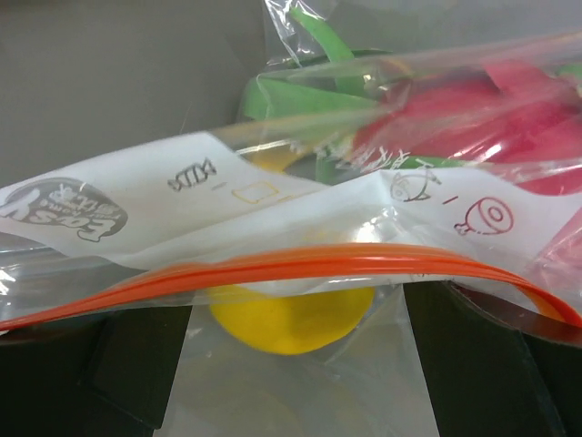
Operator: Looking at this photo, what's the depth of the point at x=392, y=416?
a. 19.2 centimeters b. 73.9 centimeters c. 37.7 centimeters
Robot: a. 19.2 centimeters
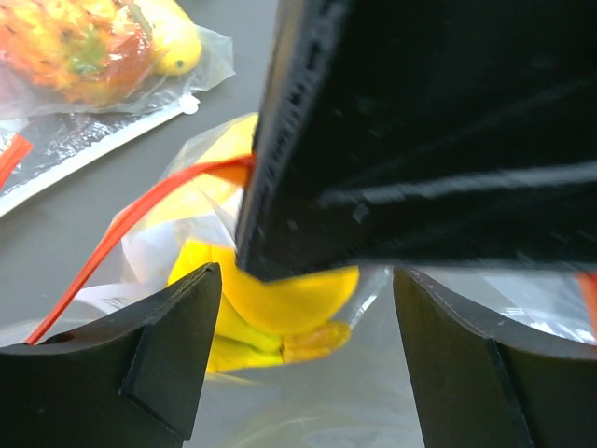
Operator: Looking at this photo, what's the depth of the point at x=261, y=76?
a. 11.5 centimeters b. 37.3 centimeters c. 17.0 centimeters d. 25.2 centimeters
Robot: b. 37.3 centimeters
